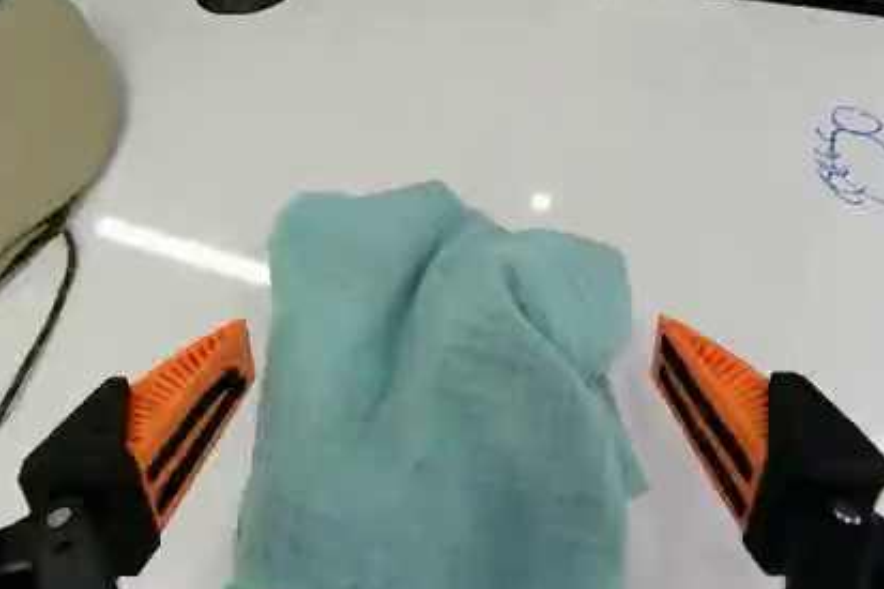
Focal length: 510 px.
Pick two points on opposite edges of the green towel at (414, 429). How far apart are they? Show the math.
Real span ≈ 15.8 cm
Endpoints: (257, 411), (635, 456)
Span in pixels = √((635 - 257)² + (456 - 411)²) = 381 px
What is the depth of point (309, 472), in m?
0.176
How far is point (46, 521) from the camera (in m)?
0.101
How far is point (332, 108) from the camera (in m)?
0.368
